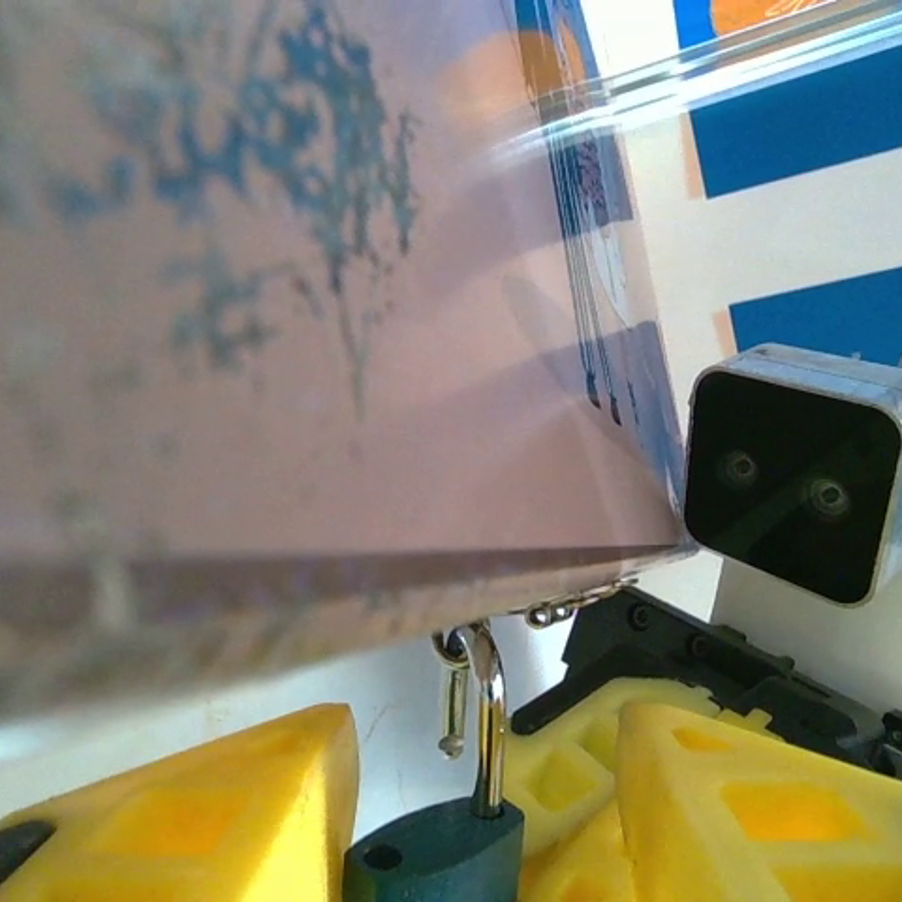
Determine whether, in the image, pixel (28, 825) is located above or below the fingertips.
below

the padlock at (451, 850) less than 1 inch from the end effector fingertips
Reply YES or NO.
YES

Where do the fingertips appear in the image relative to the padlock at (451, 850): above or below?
above

